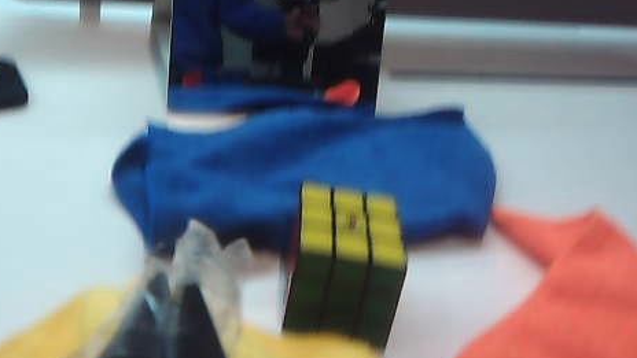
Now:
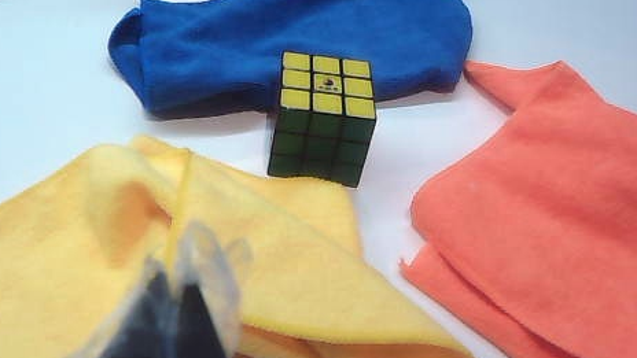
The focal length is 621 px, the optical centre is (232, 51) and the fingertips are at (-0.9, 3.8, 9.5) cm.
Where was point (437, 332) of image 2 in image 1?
out of view
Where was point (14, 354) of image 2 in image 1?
out of view
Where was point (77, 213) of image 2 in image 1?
out of view
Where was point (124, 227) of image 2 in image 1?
out of view
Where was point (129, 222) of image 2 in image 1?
out of view
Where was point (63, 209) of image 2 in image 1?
out of view
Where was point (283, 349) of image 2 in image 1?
out of view
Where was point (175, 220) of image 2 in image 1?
out of view
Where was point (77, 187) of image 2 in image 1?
[67, 339]
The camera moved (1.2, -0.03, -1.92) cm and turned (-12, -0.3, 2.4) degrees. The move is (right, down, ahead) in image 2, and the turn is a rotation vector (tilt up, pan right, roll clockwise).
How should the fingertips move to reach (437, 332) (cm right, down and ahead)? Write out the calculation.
Same point in image 1: out of view, so can't triangulate
Depth by eye ≈ 26.0 cm
Right of the camera = (x - centre x) * depth / focal length = (437 - 232) * 26.0 / 621 = 8.6 cm
Down from the camera = (y - centre y) * depth / focal length = (332 - 51) * 26.0 / 621 = 11.8 cm
From the fingertips = (right, down, depth) - fingertips = (8.6, 11.8, 26.0) - (-0.9, 3.8, 9.5) = (9.5, 8.0, 16.5) cm
Between the fingers? no
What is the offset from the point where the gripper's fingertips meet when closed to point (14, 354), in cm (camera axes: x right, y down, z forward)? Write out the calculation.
Same point in image 1: out of view, so can't triangulate
Depth by eye ≈ 27.6 cm
Right of the camera = (x - centre x) * depth / focal length = (14 - 232) * 27.6 / 621 = -9.7 cm
Down from the camera = (y - centre y) * depth / focal length = (354 - 51) * 27.6 / 621 = 13.5 cm
From the fingertips = (right, down, depth) - fingertips = (-9.7, 13.5, 27.6) - (-0.9, 3.8, 9.5) = (-8.8, 9.7, 18.1) cm
Between the fingers? no
